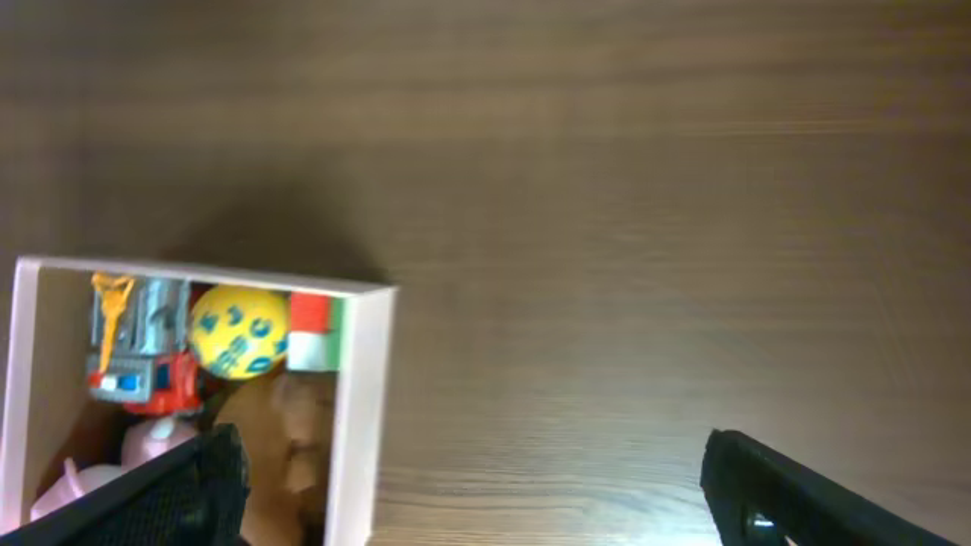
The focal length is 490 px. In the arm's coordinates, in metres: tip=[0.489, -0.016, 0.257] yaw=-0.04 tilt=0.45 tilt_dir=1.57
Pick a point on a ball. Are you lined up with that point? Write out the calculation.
Ball: pixel (240, 316)
Where the gripper would land: (489, 326)
Error right in the image: about -0.150 m
Error up in the image: about 0.010 m
Image right, in the arm's axes = (cos(yaw), sin(yaw)) = (cos(-0.04), sin(-0.04)) = (0.999, -0.040)
Image up, in the arm's axes = (-sin(yaw), cos(yaw)) = (0.040, 0.999)
Move = error right * image right + error up * image up = -0.150 * (0.999, -0.040) + 0.010 * (0.040, 0.999) = (-0.149, 0.016) m
Goal = tip + move = (0.489, -0.016) + (-0.149, 0.016) = (0.340, 0.000) m
Distance to move = sqrt((-0.149)^2 + 0.016^2) = 0.150 m
Lined up (within 0.02 m)? 0.150 >= 0.02, so no
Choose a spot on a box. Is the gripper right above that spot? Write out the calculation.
Box: pixel (58, 425)
Where the gripper would land: (489, 326)
Error right in the image: about -0.260 m
Error up in the image: about -0.057 m
Image right, in the arm's axes = (cos(yaw), sin(yaw)) = (cos(-0.04), sin(-0.04)) = (0.999, -0.040)
Image up, in the arm's axes = (-sin(yaw), cos(yaw)) = (0.040, 0.999)
Move = error right * image right + error up * image up = -0.260 * (0.999, -0.040) + (-0.057) * (0.040, 0.999) = (-0.262, -0.047) m
Goal = tip + move = (0.489, -0.016) + (-0.262, -0.047) = (0.227, -0.063) m
Distance to move = sqrt((-0.262)^2 + (-0.047)^2) = 0.266 m
Lined up (within 0.02 m)? 0.266 >= 0.02, so no
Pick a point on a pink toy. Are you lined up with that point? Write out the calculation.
Pink toy: pixel (153, 437)
Where the gripper would land: (489, 326)
Error right in the image: about -0.217 m
Error up in the image: about -0.072 m
Image right, in the arm's axes = (cos(yaw), sin(yaw)) = (cos(-0.04), sin(-0.04)) = (0.999, -0.040)
Image up, in the arm's axes = (-sin(yaw), cos(yaw)) = (0.040, 0.999)
Move = error right * image right + error up * image up = -0.217 * (0.999, -0.040) + (-0.072) * (0.040, 0.999) = (-0.220, -0.063) m
Goal = tip + move = (0.489, -0.016) + (-0.220, -0.063) = (0.269, -0.079) m
Distance to move = sqrt((-0.220)^2 + (-0.063)^2) = 0.229 m
Lined up (within 0.02 m)? 0.229 >= 0.02, so no
